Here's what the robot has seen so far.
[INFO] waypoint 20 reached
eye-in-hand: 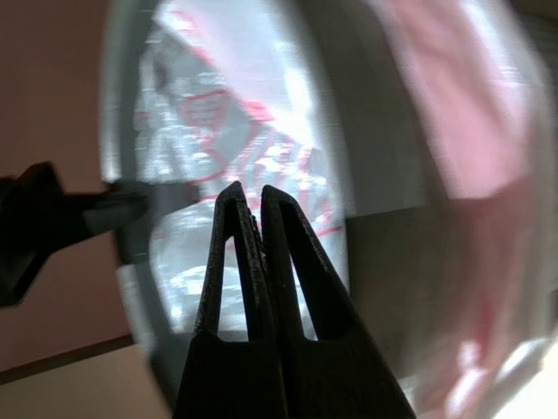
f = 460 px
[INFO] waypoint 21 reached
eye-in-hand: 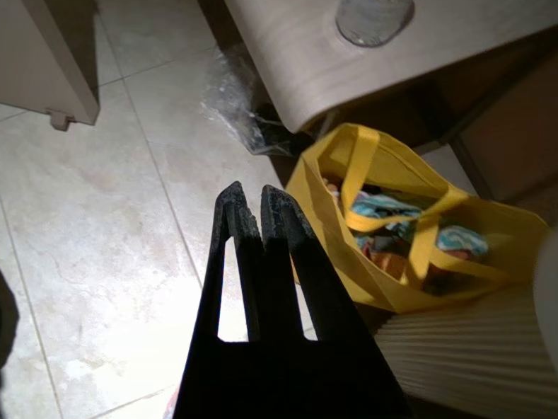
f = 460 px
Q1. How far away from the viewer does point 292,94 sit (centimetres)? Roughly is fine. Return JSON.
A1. {"result_cm": 52}

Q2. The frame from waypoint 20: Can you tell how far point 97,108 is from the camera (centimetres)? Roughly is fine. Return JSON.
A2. {"result_cm": 66}

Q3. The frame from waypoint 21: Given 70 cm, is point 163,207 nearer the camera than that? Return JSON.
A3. {"result": false}

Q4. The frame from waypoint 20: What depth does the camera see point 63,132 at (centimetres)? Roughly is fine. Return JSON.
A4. {"result_cm": 64}

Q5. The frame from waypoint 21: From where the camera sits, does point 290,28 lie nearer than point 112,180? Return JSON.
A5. {"result": true}

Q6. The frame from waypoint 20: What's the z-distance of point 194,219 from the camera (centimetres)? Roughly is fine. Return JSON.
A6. {"result_cm": 30}

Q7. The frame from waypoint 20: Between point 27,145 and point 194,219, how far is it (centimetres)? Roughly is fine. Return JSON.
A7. {"result_cm": 45}

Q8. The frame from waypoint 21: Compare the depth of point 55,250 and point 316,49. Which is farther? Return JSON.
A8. {"result": "point 55,250"}

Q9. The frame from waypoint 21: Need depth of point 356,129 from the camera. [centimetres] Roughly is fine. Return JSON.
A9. {"result_cm": 54}

